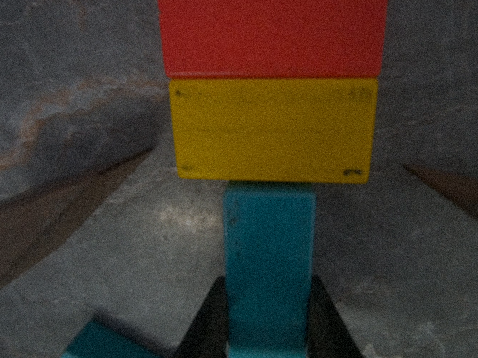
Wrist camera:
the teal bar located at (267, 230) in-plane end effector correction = Right: 1 millimeter / up: 35 millimeters
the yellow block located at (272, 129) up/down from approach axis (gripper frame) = Up: 63 millimeters
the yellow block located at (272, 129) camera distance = 70 millimeters
